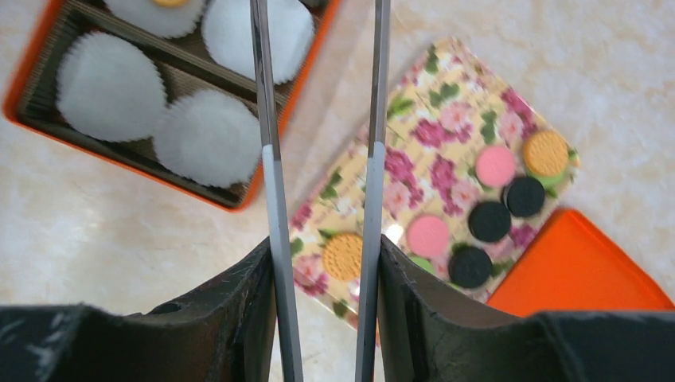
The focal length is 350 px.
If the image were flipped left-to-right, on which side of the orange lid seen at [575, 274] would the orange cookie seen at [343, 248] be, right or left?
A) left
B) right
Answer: B
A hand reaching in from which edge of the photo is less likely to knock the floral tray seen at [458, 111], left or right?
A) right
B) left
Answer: B
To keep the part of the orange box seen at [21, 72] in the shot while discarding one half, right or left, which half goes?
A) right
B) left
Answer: A
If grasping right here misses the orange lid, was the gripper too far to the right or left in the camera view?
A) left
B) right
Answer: A
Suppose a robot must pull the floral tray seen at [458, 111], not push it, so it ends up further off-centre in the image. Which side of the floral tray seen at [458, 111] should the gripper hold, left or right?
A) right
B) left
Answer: A
